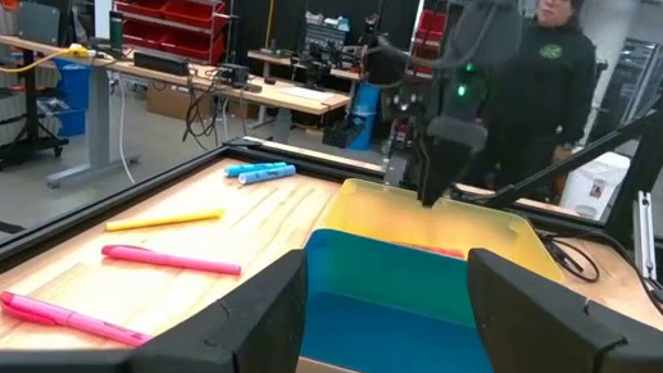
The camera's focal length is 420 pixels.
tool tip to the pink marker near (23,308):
13.6 in
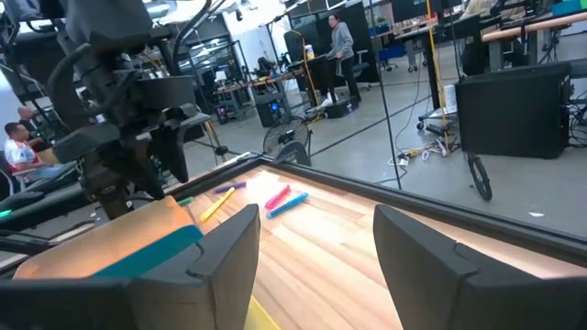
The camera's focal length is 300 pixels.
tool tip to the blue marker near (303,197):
17.5 in
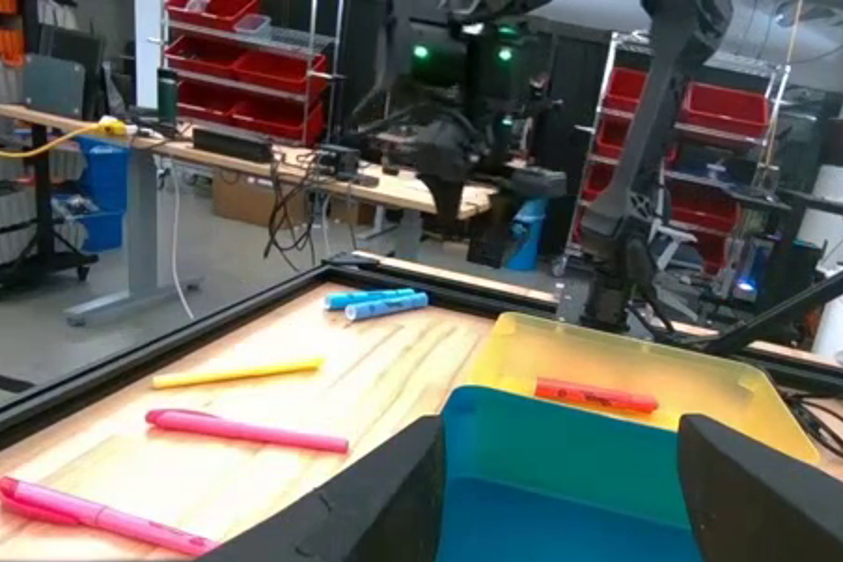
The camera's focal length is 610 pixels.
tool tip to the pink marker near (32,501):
13.6 in
